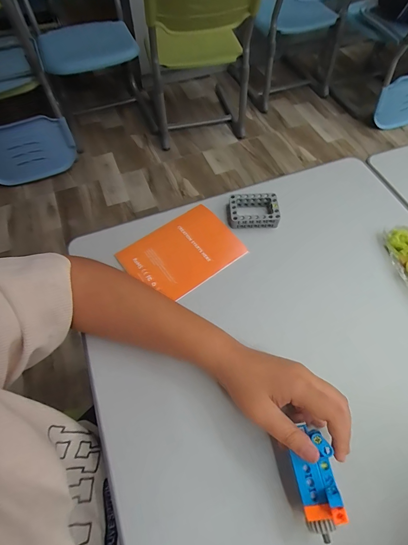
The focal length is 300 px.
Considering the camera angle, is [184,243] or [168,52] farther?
[168,52]

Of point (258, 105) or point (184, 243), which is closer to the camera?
point (184, 243)

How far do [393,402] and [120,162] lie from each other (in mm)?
1431

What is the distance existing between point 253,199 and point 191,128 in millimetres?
1166

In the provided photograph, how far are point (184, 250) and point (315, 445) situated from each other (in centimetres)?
26.7

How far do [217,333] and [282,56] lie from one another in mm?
1836

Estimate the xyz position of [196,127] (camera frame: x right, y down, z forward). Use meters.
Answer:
(-0.034, -0.693, 1.448)

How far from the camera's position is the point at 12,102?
121.3 cm

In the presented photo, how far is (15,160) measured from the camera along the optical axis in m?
1.220

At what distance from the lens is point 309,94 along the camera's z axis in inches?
58.35

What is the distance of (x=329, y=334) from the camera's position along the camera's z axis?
16.61 inches

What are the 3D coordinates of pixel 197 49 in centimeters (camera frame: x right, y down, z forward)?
(-2.2, -79.9, 108.7)

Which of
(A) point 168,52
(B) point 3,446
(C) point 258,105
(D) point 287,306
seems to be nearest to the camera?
(B) point 3,446

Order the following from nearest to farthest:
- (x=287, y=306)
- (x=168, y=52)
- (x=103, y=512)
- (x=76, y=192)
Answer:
(x=103, y=512) < (x=287, y=306) < (x=168, y=52) < (x=76, y=192)

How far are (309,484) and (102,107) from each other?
1689 millimetres

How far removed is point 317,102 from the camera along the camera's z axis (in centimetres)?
145.8

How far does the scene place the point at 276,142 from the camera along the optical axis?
4.627 ft

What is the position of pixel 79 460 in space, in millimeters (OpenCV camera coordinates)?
(-135, 205, 330)

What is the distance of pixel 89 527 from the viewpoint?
1.028 ft

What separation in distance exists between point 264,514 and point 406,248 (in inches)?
13.88

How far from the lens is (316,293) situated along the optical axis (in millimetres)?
444

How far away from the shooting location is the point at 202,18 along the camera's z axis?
3.214 feet

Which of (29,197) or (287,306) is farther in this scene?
(29,197)
